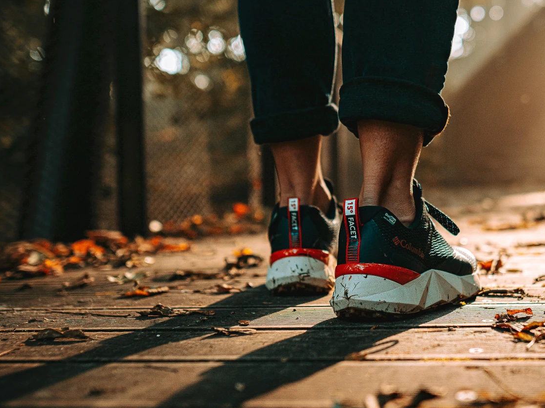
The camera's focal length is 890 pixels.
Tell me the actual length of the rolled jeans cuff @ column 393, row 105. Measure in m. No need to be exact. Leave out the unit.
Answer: 0.13
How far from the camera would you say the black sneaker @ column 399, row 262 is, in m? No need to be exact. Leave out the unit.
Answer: 1.09
